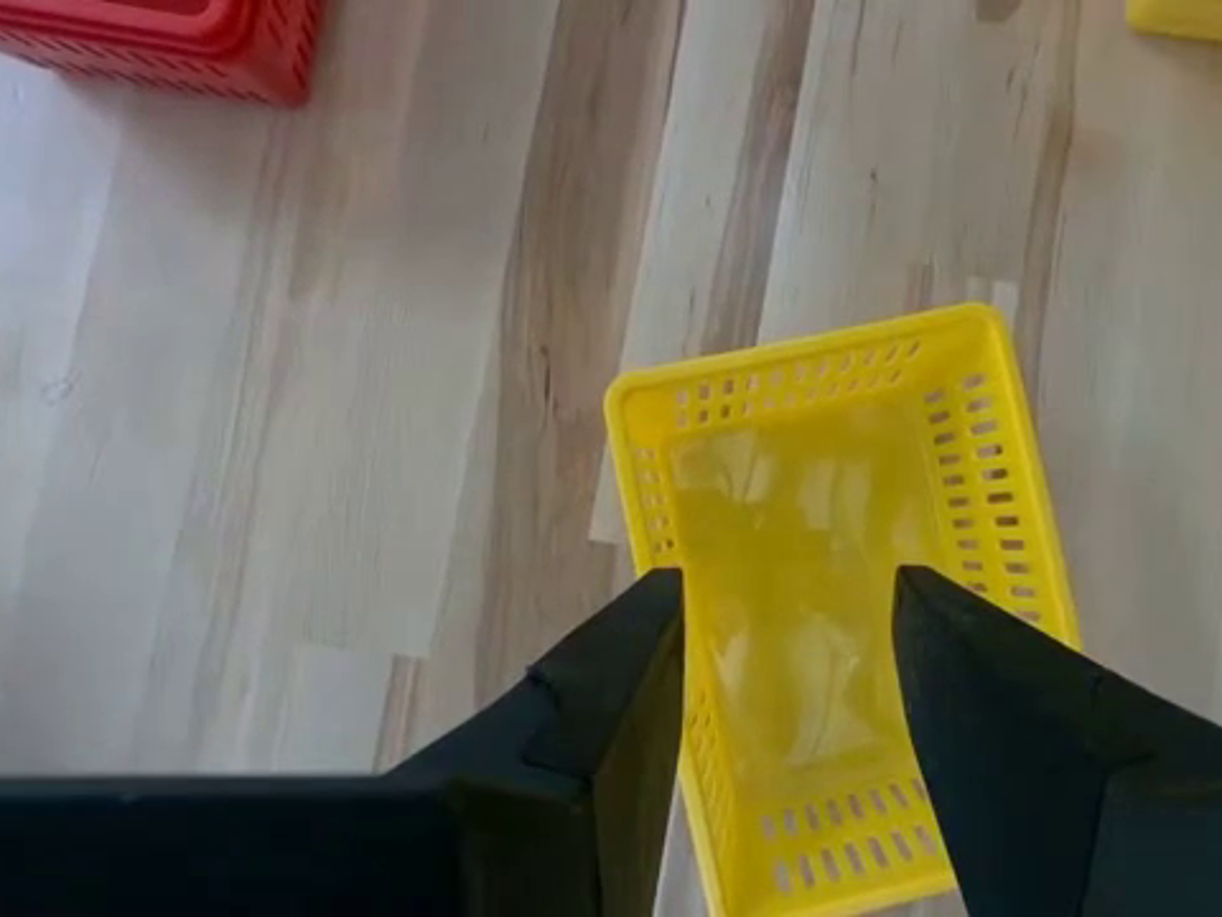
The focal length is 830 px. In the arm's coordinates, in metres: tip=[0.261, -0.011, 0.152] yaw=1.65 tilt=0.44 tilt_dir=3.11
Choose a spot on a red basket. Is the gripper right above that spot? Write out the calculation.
Red basket: at (199, 47)
Going straight down, the gripper lands at: (731, 568)
Gap right in the image ≈ -0.142 m
Gap up in the image ≈ 0.138 m
Image right, in the arm's axes = (cos(yaw), sin(yaw)) = (cos(1.65), sin(1.65)) = (-0.079, 0.997)
Image up, in the arm's axes = (-sin(yaw), cos(yaw)) = (-0.997, -0.079)
Move = gap right × image right + gap up × image up = -0.142 × (-0.079, 0.997) + 0.138 × (-0.997, -0.079) = (-0.126, -0.152) m
New position = tip + move = (0.261, -0.011) + (-0.126, -0.152) = (0.135, -0.163) m
Distance to move = √((-0.126)² + (-0.152)²) = 0.197 m
Lined up (within 0.02 m)? 0.197 ≥ 0.02, so no
